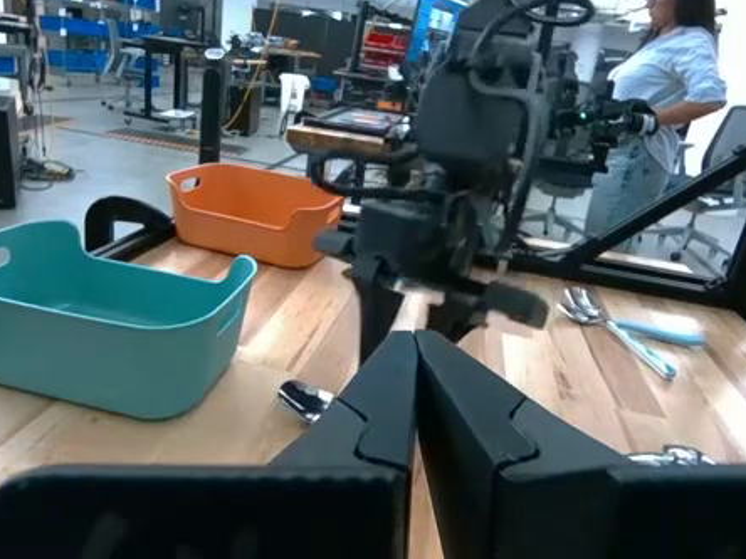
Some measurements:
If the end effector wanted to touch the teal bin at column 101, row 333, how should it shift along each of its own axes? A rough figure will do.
Go 7 inches left, 4 inches down and 8 inches forward.
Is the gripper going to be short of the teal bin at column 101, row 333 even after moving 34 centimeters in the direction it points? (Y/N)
N
